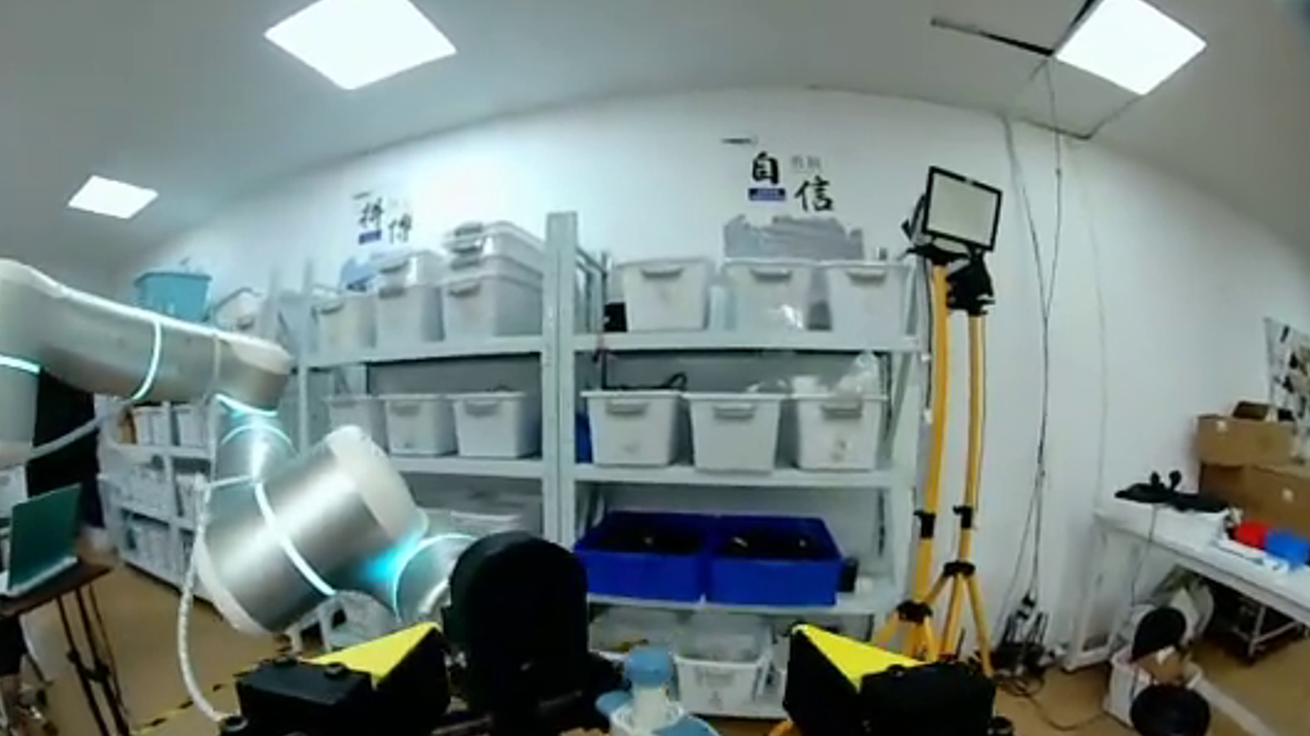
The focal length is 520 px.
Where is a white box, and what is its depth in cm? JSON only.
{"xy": [635, 424], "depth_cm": 157.8}
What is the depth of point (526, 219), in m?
2.202
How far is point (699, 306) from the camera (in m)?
1.551
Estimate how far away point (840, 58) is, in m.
1.587
